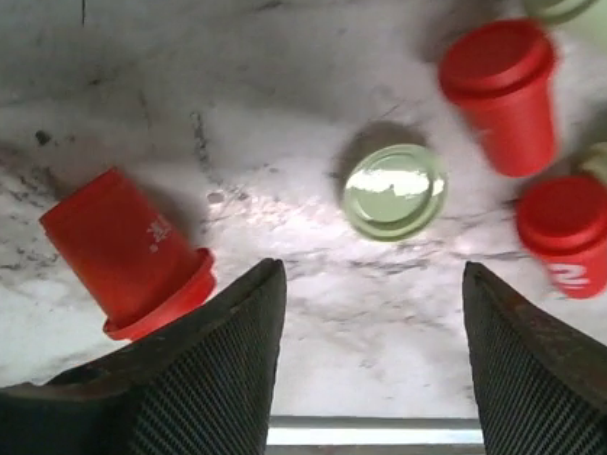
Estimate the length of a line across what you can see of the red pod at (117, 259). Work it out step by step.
Physical span ≈ 2.8 cm
Edge pixels: (81, 281), (173, 226)
Apparent span = √((173 - 81)² + (281 - 226)²) = 107 px
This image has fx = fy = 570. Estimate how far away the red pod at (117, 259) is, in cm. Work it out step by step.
Distance = focal length × physical span / apparent span = 570 × 2.8 / 107 = 14.9 cm
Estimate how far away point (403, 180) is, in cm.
19.7
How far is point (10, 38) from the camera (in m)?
0.145
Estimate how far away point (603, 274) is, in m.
0.208
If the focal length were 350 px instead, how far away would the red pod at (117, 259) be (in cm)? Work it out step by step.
Distance = focal length × physical span / apparent span = 350 × 2.8 / 107 = 9.2 cm
